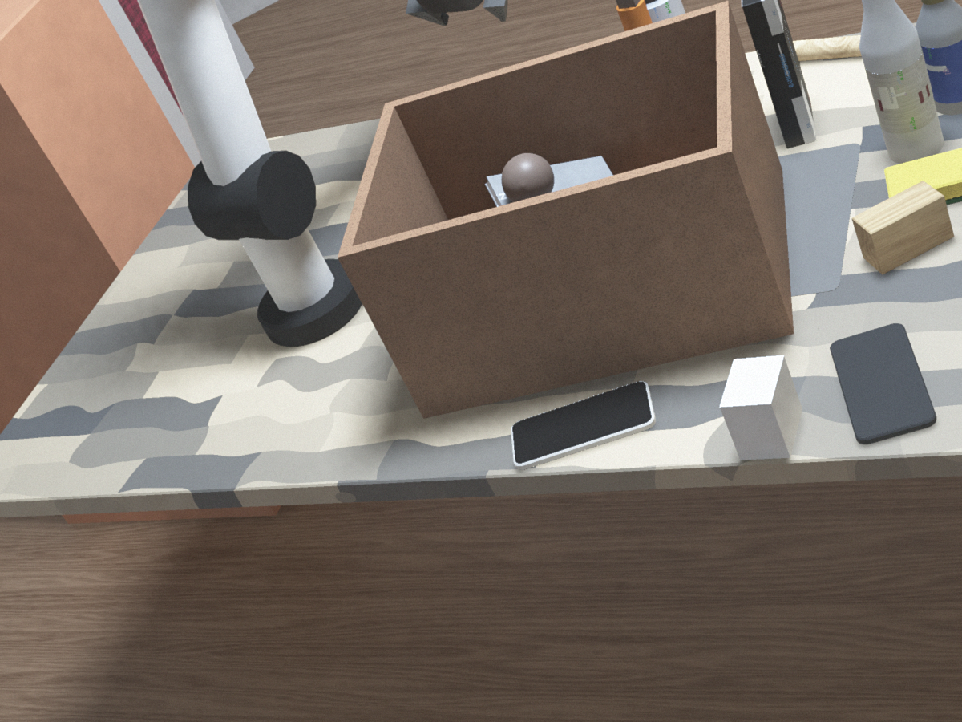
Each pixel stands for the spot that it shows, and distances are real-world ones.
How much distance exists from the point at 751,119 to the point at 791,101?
0.577ft

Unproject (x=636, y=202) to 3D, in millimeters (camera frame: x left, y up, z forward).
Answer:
(-145, 148, 1471)

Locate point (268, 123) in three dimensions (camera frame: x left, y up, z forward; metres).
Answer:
(0.541, 0.602, 3.993)

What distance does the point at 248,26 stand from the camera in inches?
180.15

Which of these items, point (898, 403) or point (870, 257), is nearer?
point (898, 403)

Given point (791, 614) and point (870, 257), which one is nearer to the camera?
point (870, 257)

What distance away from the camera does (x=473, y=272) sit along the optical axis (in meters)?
1.544

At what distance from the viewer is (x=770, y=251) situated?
4.996 ft

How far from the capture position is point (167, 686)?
2.480 m

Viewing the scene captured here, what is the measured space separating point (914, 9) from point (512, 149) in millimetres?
1729

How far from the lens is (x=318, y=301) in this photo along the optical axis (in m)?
1.875

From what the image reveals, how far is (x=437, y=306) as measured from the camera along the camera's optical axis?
5.168 feet

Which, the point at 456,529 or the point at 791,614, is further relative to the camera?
the point at 456,529

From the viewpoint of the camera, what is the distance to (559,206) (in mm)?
1484

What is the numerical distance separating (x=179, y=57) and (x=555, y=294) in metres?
0.507

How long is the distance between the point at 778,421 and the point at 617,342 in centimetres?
23.6

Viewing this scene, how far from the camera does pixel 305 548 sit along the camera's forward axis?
8.582 ft
